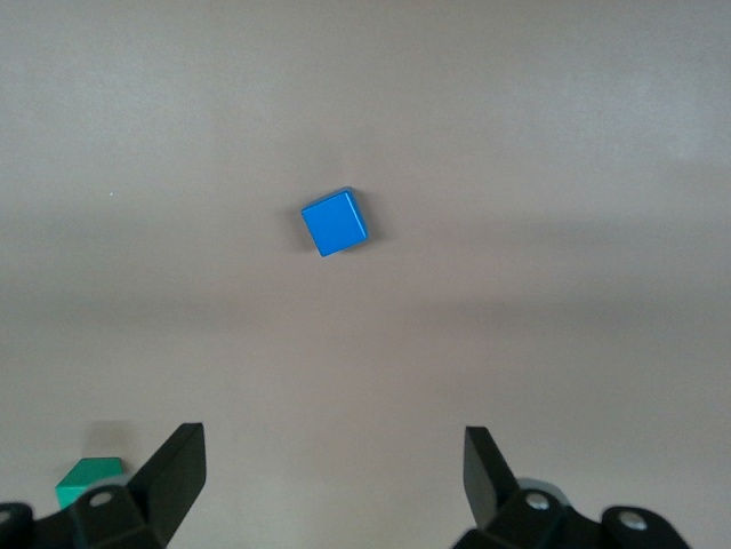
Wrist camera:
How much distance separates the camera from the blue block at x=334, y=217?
Roughly 41.8 centimetres.

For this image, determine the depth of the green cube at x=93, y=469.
Roughly 53.0 centimetres.

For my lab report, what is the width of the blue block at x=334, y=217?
Roughly 5.1 centimetres.

